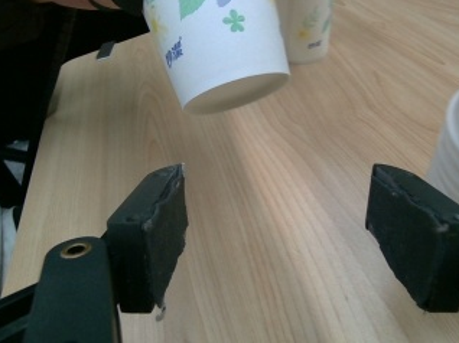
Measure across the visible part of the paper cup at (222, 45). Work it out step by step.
Actual span ≈ 5.2 cm
Endpoints: (162, 58), (279, 33)
Span in pixels = sqrt((279 - 162)^2 + (58 - 33)^2) = 120 px
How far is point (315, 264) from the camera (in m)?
0.19
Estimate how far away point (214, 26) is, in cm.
12.0
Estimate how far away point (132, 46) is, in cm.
45.7
